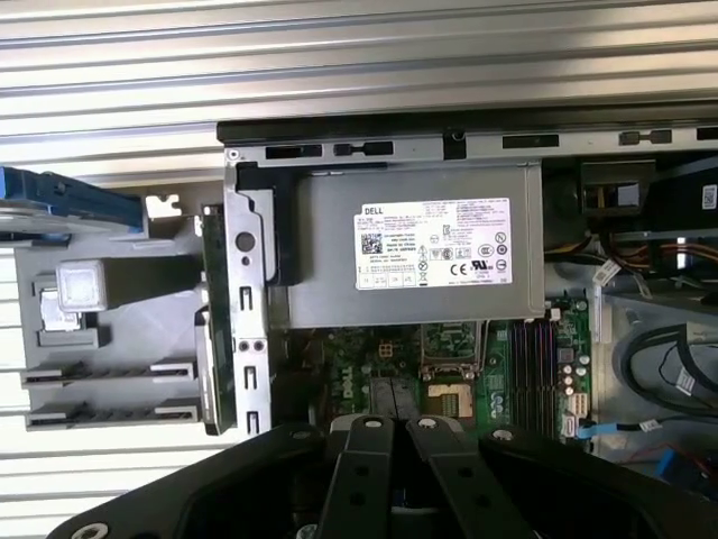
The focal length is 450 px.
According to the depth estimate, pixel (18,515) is 15.8 inches from the camera.
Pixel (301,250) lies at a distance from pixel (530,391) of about 9.7 inches.
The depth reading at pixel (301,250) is 8.8 inches.
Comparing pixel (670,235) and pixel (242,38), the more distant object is pixel (242,38).
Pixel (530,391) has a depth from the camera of 14.3 inches.
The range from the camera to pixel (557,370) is 14.3 inches.
